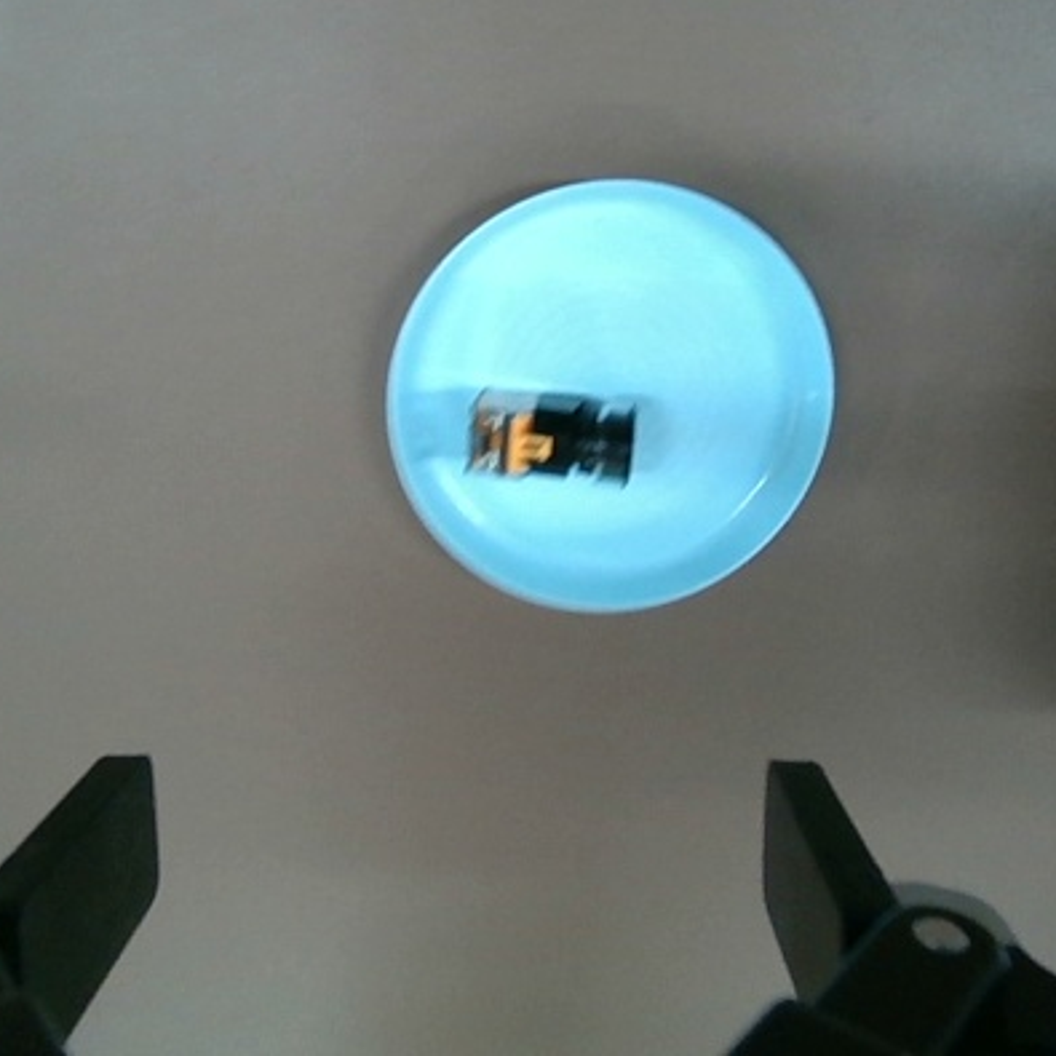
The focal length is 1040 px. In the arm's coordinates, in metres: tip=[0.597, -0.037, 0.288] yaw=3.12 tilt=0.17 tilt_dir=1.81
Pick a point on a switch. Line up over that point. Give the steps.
Switch: pixel (554, 434)
Where the gripper would land: (468, 409)
Offset right in the image ≈ 0.034 m
Offset up in the image ≈ -0.005 m
Image right, in the arm's axes = (cos(yaw), sin(yaw)) = (cos(3.12), sin(3.12)) = (-1.000, 0.022)
Image up, in the arm's axes = (-sin(yaw), cos(yaw)) = (-0.022, -1.000)
Move = offset right * image right + offset up * image up = 0.034 * (-1.000, 0.022) + (-0.005) * (-0.022, -1.000) = (-0.034, 0.006) m
Target = tip + move = (0.597, -0.037) + (-0.034, 0.006) = (0.563, -0.031) m
Distance to move = sqrt((-0.034)^2 + 0.006^2) = 0.035 m
Lined up before moving (within 0.02 m)? 0.035 >= 0.02, so no
